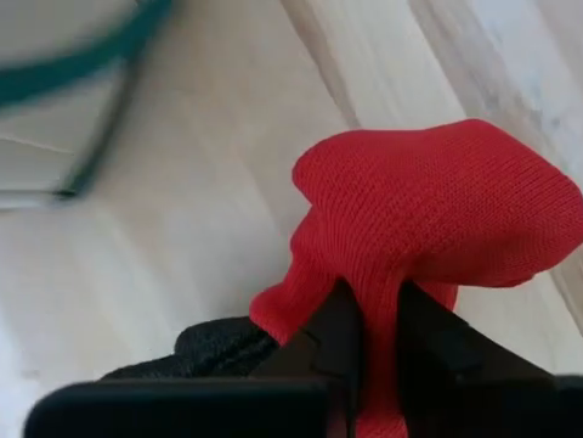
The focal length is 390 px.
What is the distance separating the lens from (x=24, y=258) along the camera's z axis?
0.20 meters

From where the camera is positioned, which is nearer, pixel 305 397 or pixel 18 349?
pixel 305 397

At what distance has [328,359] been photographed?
6.3 cm

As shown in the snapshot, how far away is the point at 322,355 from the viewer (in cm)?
6.4

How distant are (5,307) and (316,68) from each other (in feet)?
0.60

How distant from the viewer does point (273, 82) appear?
17.5 centimetres

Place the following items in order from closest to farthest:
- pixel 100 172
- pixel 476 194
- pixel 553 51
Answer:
1. pixel 476 194
2. pixel 553 51
3. pixel 100 172

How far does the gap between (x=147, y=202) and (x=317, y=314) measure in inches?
5.06

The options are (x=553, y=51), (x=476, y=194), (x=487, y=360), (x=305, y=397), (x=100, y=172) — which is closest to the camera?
(x=305, y=397)

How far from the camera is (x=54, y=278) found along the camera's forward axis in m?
0.19

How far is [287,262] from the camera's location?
0.577 ft

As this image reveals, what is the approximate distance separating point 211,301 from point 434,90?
135 millimetres

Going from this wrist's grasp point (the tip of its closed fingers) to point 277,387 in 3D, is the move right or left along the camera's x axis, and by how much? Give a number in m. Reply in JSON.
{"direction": "left", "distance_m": 0.022}

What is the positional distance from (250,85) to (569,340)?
0.18 metres

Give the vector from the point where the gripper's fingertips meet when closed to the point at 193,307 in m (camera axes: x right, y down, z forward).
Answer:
(-0.065, 0.020, 0.075)

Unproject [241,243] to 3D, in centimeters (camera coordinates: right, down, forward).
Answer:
(-2.2, 1.1, 17.9)

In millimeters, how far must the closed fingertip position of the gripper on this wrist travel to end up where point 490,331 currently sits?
90

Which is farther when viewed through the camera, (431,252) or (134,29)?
(134,29)

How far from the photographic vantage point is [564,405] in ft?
0.11

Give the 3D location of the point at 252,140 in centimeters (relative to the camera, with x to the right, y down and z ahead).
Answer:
(-1.7, -3.5, 17.7)

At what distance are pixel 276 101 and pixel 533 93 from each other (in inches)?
4.34

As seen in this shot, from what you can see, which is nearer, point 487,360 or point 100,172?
point 487,360

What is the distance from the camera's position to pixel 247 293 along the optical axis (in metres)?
0.18

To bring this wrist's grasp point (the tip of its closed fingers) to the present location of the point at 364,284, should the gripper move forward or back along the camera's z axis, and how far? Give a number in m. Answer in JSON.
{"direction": "back", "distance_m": 0.025}

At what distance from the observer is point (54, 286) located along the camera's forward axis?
194mm

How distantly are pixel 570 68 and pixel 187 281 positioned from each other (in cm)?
19.0

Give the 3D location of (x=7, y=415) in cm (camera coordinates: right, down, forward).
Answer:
(-13.5, 9.4, 19.9)
